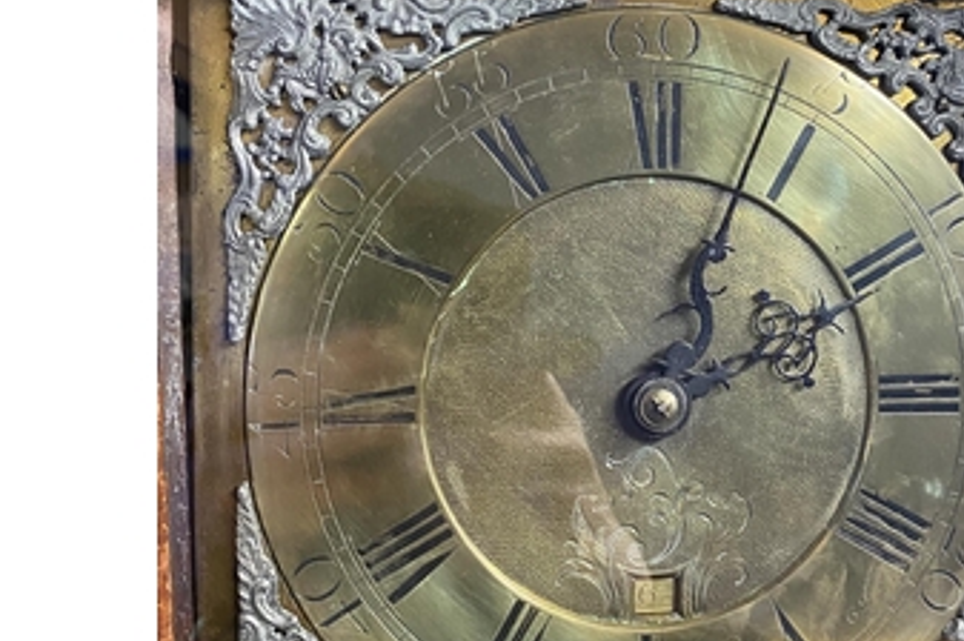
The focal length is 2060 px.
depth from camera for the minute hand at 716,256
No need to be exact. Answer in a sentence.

The depth is 75 centimetres.

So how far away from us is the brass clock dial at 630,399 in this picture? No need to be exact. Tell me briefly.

Somewhere near 74 centimetres.

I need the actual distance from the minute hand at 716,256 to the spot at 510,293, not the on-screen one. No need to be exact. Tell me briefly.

roughly 8 centimetres

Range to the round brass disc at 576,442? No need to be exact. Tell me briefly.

Looks like 73 centimetres.

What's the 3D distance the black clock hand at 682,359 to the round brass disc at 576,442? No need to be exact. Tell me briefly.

Around 5 centimetres, point to point.

